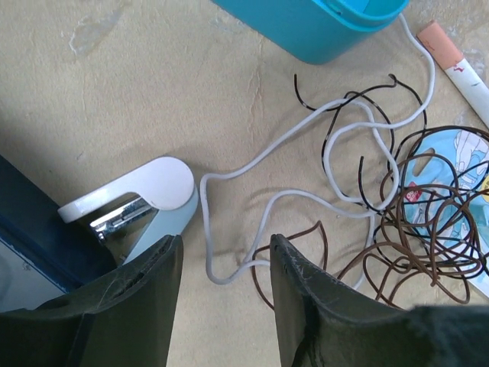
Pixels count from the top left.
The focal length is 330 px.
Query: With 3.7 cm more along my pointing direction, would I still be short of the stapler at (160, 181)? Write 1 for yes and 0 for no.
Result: 0
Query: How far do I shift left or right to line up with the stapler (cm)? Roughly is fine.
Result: left by 3 cm
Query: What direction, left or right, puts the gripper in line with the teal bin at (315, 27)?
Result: right
